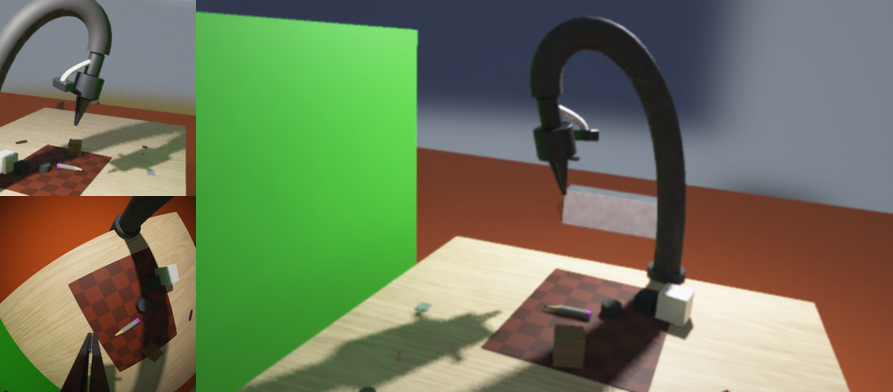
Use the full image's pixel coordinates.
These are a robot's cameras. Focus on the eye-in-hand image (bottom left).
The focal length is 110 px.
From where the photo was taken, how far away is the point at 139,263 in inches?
12.50

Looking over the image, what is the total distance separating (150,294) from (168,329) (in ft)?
0.584

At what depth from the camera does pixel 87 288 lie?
30.9 cm

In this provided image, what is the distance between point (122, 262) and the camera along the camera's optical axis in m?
0.312

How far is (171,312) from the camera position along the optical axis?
1.141 feet

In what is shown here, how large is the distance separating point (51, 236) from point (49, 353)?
111.4 cm

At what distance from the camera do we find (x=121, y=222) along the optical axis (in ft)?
0.856

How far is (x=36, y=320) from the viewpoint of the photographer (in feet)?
0.995

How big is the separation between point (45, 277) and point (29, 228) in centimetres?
116.3

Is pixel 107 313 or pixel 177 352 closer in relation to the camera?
pixel 107 313

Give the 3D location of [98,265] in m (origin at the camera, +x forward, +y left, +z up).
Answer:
(0.308, 0.000, 0.082)

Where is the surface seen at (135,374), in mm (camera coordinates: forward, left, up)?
(361, -154, -346)

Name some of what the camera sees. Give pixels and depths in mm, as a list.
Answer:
- cube (152, 351): 303 mm
- block (167, 274): 272 mm
- marker (128, 327): 316 mm
- cap (142, 304): 306 mm
- plug (190, 315): 356 mm

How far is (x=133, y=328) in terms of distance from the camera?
335mm

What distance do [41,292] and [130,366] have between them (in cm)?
41.5

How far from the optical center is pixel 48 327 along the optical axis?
1.014 feet

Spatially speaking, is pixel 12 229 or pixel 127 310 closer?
pixel 127 310
